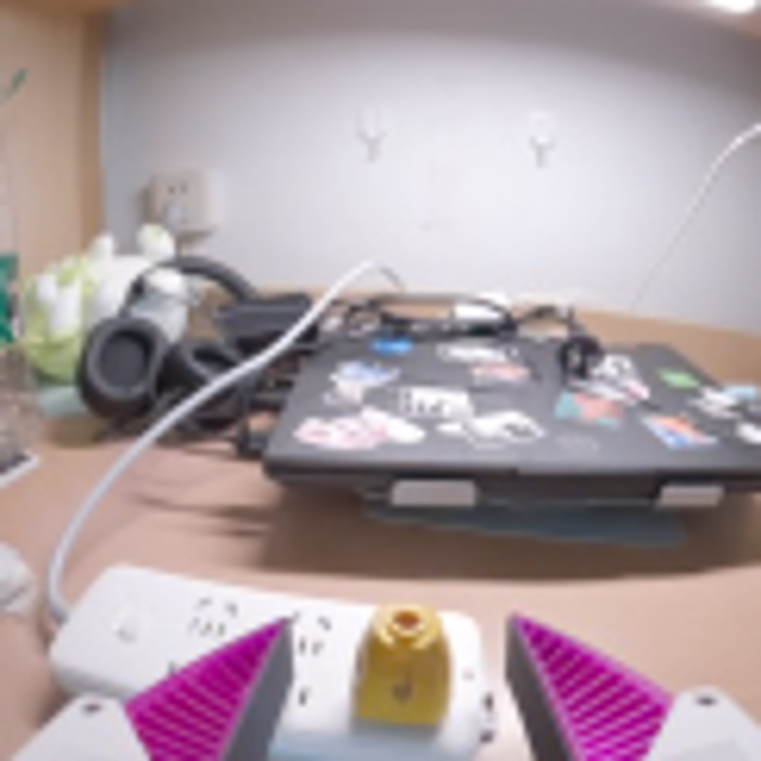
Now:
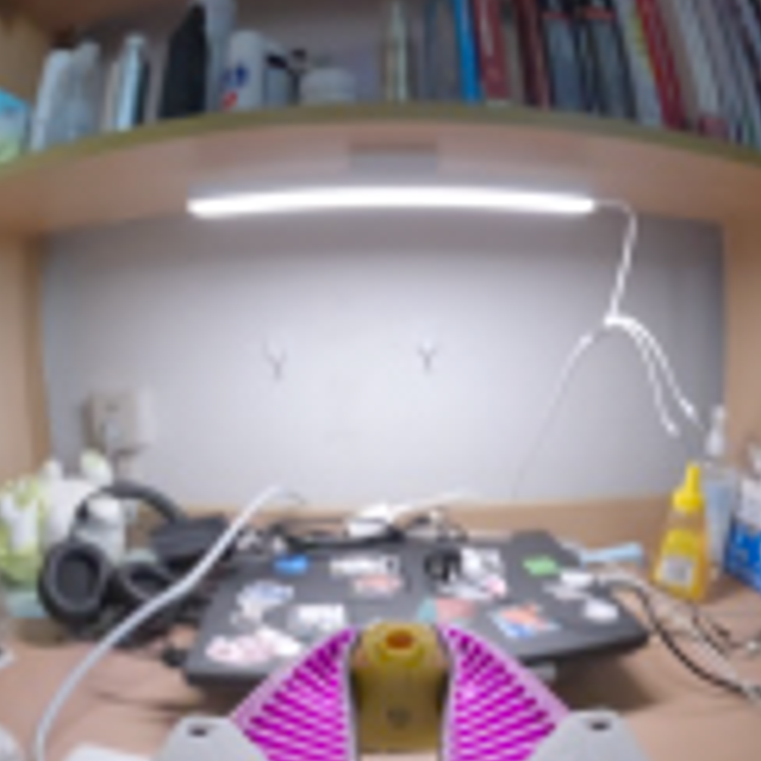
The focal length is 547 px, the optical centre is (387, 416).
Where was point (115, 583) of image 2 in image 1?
[173, 360]
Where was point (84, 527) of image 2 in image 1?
[138, 303]
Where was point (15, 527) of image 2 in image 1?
[54, 309]
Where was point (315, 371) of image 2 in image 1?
[414, 153]
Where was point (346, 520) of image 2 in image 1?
[455, 304]
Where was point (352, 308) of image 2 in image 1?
[461, 90]
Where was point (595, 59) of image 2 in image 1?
out of view
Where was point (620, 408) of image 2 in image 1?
[737, 243]
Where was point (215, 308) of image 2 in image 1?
[303, 82]
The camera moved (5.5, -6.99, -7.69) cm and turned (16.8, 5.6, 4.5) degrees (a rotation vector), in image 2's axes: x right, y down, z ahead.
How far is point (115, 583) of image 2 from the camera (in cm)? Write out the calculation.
In image 1: (173, 360)
Lens distortion: too large to triangulate
Depth by eye ~ 45.6 cm
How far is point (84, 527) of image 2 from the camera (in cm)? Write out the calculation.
In image 1: (138, 303)
Lens distortion: too large to triangulate
Depth by eye ~ 52.7 cm
